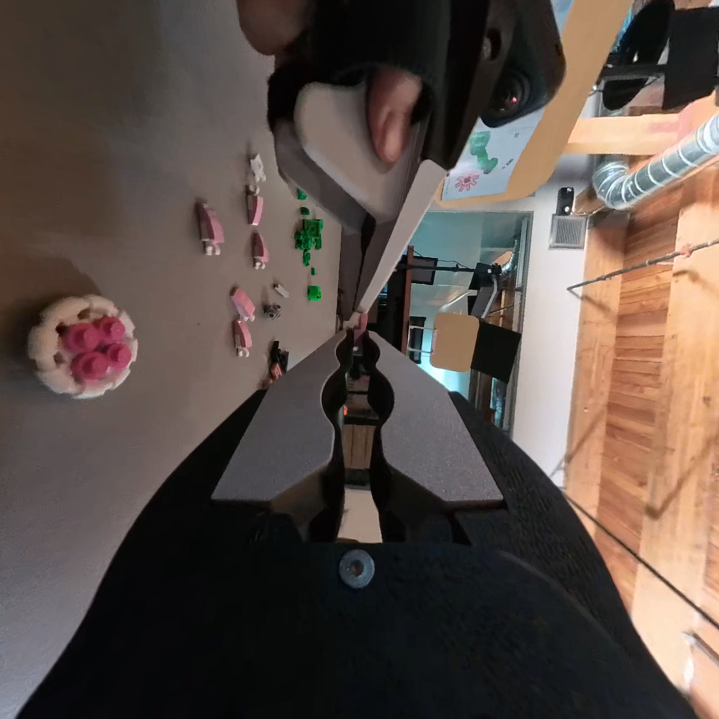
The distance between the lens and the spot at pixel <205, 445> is 8 centimetres.
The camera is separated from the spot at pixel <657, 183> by 225 centimetres.
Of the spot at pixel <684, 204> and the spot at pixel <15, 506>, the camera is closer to the spot at pixel <15, 506>.
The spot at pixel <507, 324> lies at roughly 410 centimetres from the camera.
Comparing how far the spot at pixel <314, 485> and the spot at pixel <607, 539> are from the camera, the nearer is the spot at pixel <314, 485>.
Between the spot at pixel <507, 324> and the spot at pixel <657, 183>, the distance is 204 centimetres.
